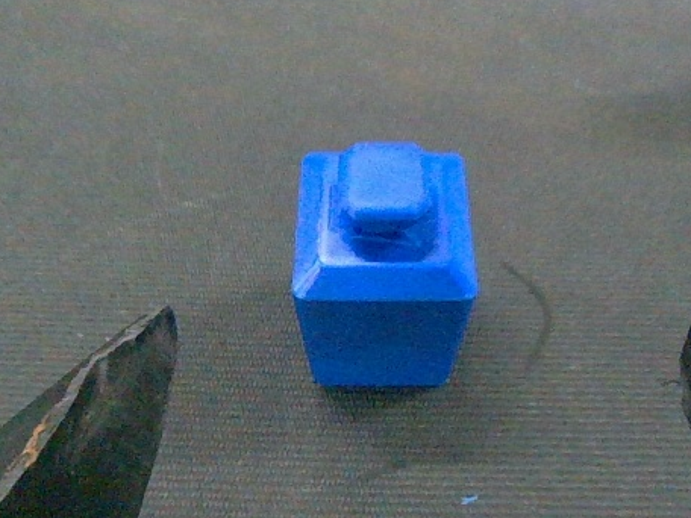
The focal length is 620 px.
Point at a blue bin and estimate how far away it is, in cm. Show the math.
Pixel: (384, 276)
Endpoints: (294, 265), (475, 265)
Span in pixels = 475 - 294 = 181 px
True span ≈ 4.4 cm
Distance = focal length * true span / span in pixels = 620 * 4.4 / 181 = 15.1 cm
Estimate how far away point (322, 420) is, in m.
0.197
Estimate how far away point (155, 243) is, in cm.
23.6
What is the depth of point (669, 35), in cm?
31.5
